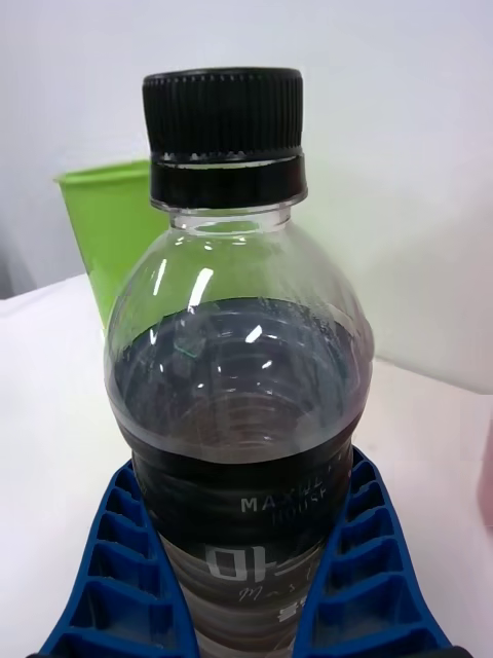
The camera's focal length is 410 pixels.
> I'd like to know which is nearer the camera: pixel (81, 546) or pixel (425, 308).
pixel (81, 546)
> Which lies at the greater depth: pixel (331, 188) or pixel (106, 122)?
pixel (106, 122)
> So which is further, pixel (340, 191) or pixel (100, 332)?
pixel (100, 332)
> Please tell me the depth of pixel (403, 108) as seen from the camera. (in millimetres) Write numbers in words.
three hundred twenty-one millimetres
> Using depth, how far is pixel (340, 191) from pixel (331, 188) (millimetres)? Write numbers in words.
eleven millimetres
